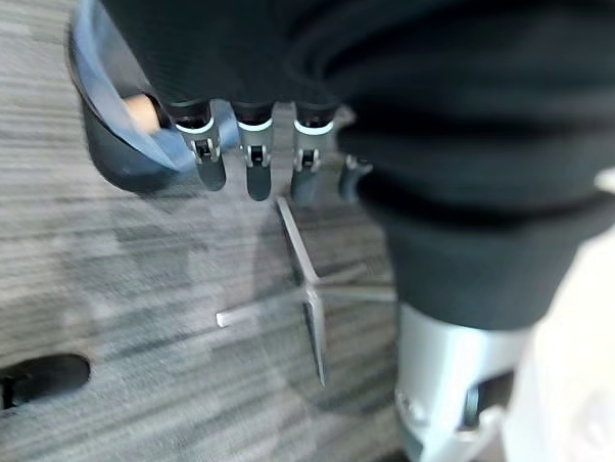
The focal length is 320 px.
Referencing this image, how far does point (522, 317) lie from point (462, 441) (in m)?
0.033

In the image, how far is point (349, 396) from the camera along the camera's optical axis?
2.510ft

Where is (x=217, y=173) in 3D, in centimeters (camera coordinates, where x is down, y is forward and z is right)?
(-3.2, 18.2, -5.1)

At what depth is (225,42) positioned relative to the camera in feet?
0.240

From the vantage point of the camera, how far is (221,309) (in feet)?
2.077

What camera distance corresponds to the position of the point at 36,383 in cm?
46.7

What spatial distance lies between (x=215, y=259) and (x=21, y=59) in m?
0.438

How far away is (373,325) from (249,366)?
344 mm

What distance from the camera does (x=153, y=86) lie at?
0.335ft

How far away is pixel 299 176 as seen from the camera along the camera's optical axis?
0.181 metres

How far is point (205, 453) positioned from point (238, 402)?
0.101 m

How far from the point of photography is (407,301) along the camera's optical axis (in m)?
0.070

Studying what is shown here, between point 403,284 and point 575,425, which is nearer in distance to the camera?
point 403,284

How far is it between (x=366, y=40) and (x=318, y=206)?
0.728 meters

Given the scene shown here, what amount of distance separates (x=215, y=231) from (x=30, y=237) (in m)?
0.285

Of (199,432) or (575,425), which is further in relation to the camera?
(199,432)

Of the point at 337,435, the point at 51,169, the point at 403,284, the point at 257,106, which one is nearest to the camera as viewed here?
the point at 403,284

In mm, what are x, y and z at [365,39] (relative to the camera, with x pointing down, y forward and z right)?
(-33, 57, 10)

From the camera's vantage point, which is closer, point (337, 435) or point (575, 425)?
point (575, 425)

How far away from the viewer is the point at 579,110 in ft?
0.146

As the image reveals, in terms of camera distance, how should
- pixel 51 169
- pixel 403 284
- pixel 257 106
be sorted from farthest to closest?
pixel 51 169, pixel 257 106, pixel 403 284

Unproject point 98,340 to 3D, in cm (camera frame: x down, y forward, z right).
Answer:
(18.2, 52.4, -34.5)

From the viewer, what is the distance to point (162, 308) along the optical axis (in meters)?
0.581
